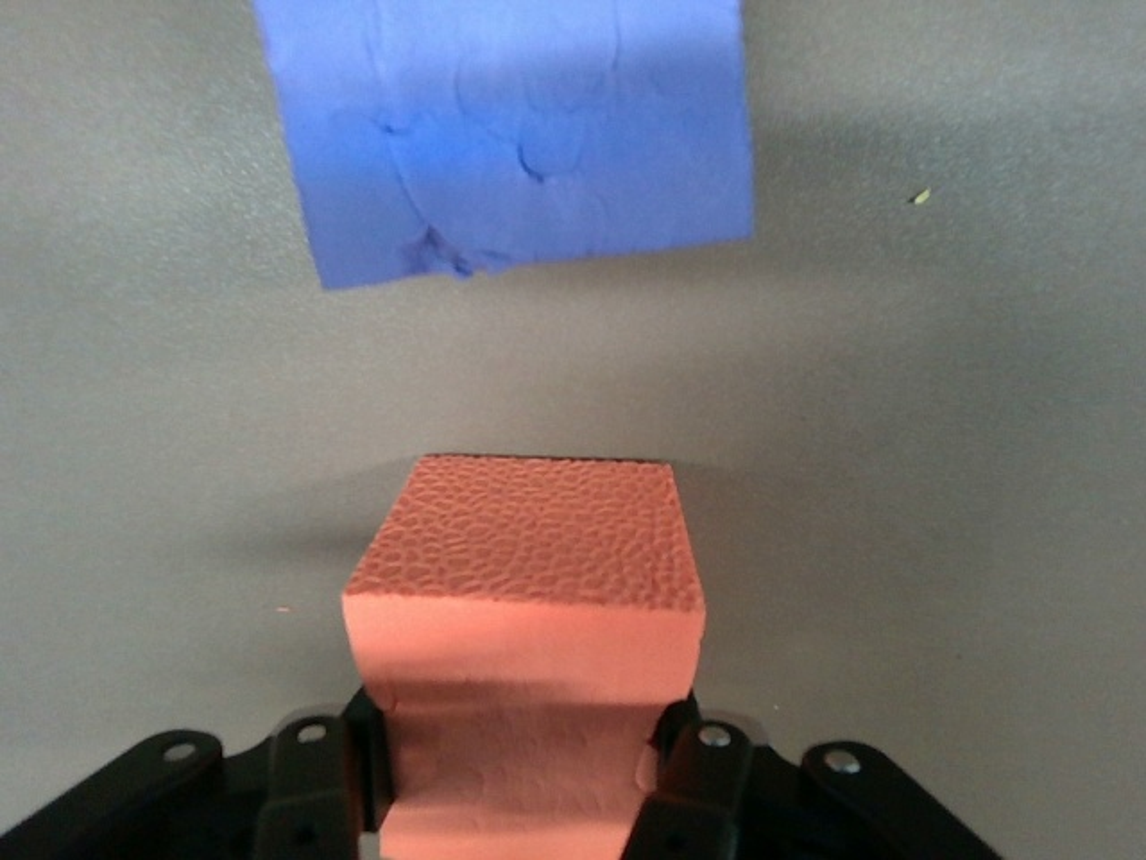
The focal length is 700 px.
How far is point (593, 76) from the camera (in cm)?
8.6
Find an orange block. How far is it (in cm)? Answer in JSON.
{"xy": [518, 556], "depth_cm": 12.5}
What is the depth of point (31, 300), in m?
0.152
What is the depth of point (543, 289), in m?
0.153
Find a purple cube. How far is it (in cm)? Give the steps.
Pixel: (511, 133)
Endpoints: (286, 145), (747, 113)
Size in the image = √((747 − 286)² + (145 − 113)²) = 462 px
True size ≈ 5.9 cm
Depth = focal length × true size ÷ size in the image = 700 × 5.9 ÷ 462 = 8.9 cm
